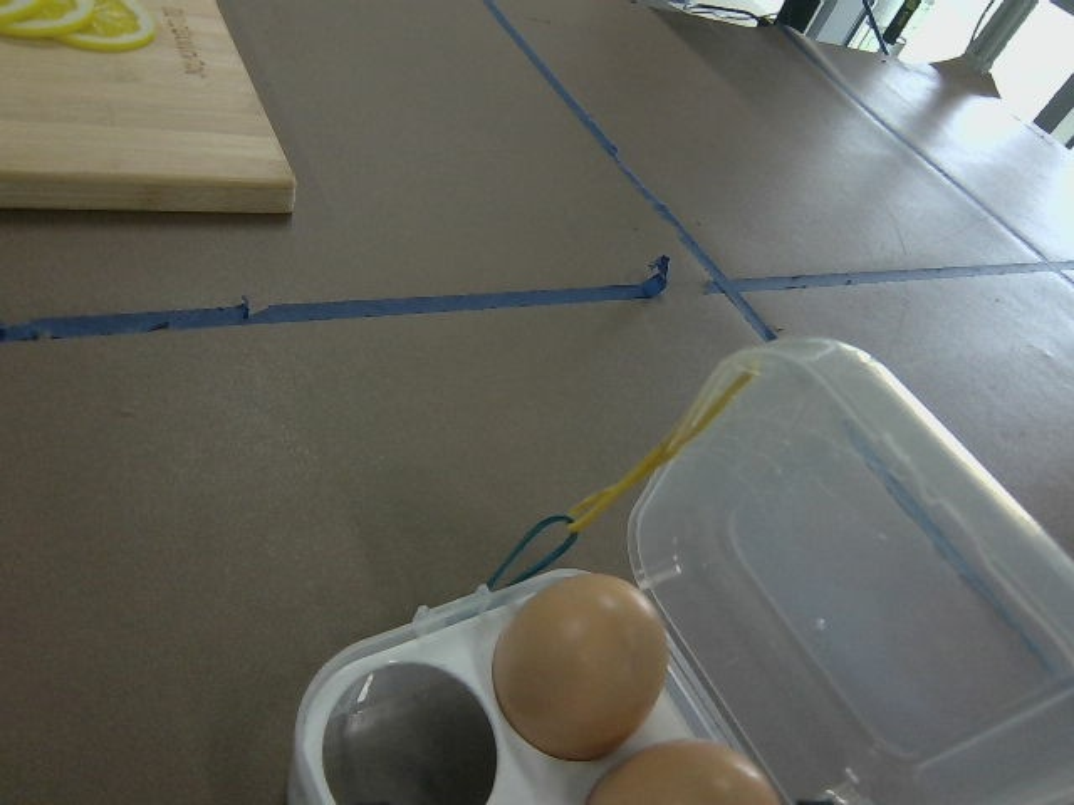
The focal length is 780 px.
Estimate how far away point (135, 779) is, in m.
0.186
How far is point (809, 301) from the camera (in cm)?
47.3
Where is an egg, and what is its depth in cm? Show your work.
Position in the image: (579, 661)
Edge pixels: (516, 730), (646, 600)
Apparent size = √((646 − 516)² + (730 − 600)²) = 184 px
Actual size ≈ 4.6 cm
Distance = focal length × actual size / apparent size = 780 × 4.6 / 184 = 19.5 cm
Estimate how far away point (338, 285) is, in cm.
33.2
